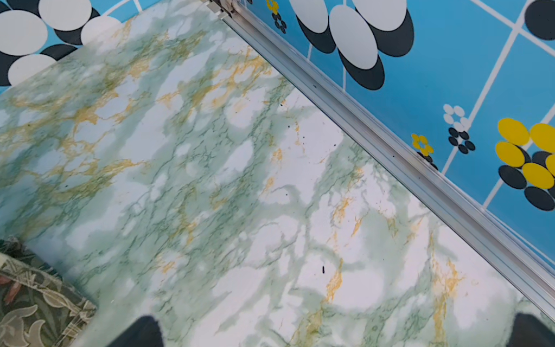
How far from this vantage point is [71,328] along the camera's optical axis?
36.5cm

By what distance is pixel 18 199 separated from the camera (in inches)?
16.98

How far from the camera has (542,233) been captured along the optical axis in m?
0.346

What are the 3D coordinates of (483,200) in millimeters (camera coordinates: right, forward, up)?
(235, 393, -29)

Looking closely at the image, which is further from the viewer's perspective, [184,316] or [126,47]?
[126,47]

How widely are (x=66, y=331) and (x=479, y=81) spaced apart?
0.418 m

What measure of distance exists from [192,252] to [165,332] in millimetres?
66

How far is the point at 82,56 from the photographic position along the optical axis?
51.4 centimetres

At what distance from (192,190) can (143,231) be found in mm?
60

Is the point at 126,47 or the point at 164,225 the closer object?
the point at 164,225

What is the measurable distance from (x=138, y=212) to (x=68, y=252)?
0.233 feet

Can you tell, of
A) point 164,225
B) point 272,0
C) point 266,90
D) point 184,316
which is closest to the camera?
point 184,316

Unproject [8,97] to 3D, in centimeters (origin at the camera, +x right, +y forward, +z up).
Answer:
(-33.1, 49.7, 9.3)

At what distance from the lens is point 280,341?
34.1cm

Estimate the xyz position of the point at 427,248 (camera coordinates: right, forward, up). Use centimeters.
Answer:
(15.0, 35.4, -6.8)

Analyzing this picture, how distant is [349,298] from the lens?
34.6 cm

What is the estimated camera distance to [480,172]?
0.368 meters

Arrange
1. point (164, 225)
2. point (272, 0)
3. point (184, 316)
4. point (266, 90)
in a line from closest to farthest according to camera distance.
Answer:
1. point (184, 316)
2. point (164, 225)
3. point (266, 90)
4. point (272, 0)

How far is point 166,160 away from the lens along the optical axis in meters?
0.430

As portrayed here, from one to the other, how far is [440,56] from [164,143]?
31.3cm

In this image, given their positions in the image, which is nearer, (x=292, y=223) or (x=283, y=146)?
(x=292, y=223)

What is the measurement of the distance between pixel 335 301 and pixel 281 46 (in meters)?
0.342

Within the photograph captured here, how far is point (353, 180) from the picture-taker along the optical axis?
1.283 ft
